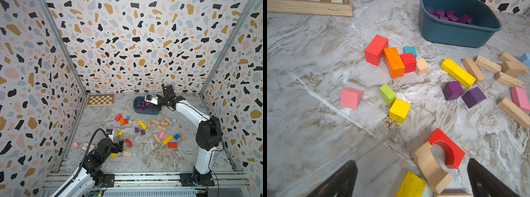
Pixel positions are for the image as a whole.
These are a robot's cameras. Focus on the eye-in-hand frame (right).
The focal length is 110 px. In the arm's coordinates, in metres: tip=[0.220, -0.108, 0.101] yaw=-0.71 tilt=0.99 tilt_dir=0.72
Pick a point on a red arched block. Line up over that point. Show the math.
Red arched block: pixel (375, 49)
Going straight down, the gripper lands at: (400, 166)
Error right in the image ≈ -0.065 m
Error up in the image ≈ 0.205 m
Image right, in the arm's axes = (cos(yaw), sin(yaw)) = (cos(-0.71), sin(-0.71)) = (0.758, -0.652)
Image up, in the arm's axes = (-sin(yaw), cos(yaw)) = (0.652, 0.758)
Move = error right · image right + error up · image up = -0.065 · (0.758, -0.652) + 0.205 · (0.652, 0.758) = (0.084, 0.198) m
Goal = tip + move = (0.220, -0.108) + (0.084, 0.198) = (0.304, 0.090) m
Distance to move = √(0.084² + 0.198²) = 0.215 m
Lined up already (within 0.02 m)? 0.215 ≥ 0.02, so no
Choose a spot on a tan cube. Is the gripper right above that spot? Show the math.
Tan cube: pixel (421, 66)
Going straight down, the gripper lands at: (400, 166)
Error right in the image ≈ 0.038 m
Error up in the image ≈ 0.190 m
Image right, in the arm's axes = (cos(yaw), sin(yaw)) = (cos(-0.71), sin(-0.71)) = (0.758, -0.652)
Image up, in the arm's axes = (-sin(yaw), cos(yaw)) = (0.652, 0.758)
Move = error right · image right + error up · image up = 0.038 · (0.758, -0.652) + 0.190 · (0.652, 0.758) = (0.153, 0.119) m
Goal = tip + move = (0.220, -0.108) + (0.153, 0.119) = (0.373, 0.011) m
Distance to move = √(0.153² + 0.119²) = 0.194 m
Lined up (within 0.02 m)? 0.194 ≥ 0.02, so no
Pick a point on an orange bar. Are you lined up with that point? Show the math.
Orange bar: pixel (394, 62)
Going straight down, the gripper lands at: (400, 166)
Error right in the image ≈ -0.025 m
Error up in the image ≈ 0.179 m
Image right, in the arm's axes = (cos(yaw), sin(yaw)) = (cos(-0.71), sin(-0.71)) = (0.758, -0.652)
Image up, in the arm's axes = (-sin(yaw), cos(yaw)) = (0.652, 0.758)
Move = error right · image right + error up · image up = -0.025 · (0.758, -0.652) + 0.179 · (0.652, 0.758) = (0.098, 0.152) m
Goal = tip + move = (0.220, -0.108) + (0.098, 0.152) = (0.318, 0.044) m
Distance to move = √(0.098² + 0.152²) = 0.181 m
Lined up (within 0.02 m)? 0.181 ≥ 0.02, so no
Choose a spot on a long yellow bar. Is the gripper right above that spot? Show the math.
Long yellow bar: pixel (457, 72)
Going straight down, the gripper lands at: (400, 166)
Error right in the image ≈ 0.132 m
Error up in the image ≈ 0.193 m
Image right, in the arm's axes = (cos(yaw), sin(yaw)) = (cos(-0.71), sin(-0.71)) = (0.758, -0.652)
Image up, in the arm's axes = (-sin(yaw), cos(yaw)) = (0.652, 0.758)
Move = error right · image right + error up · image up = 0.132 · (0.758, -0.652) + 0.193 · (0.652, 0.758) = (0.226, 0.060) m
Goal = tip + move = (0.220, -0.108) + (0.226, 0.060) = (0.446, -0.048) m
Distance to move = √(0.226² + 0.060²) = 0.234 m
Lined up (within 0.02 m)? 0.234 ≥ 0.02, so no
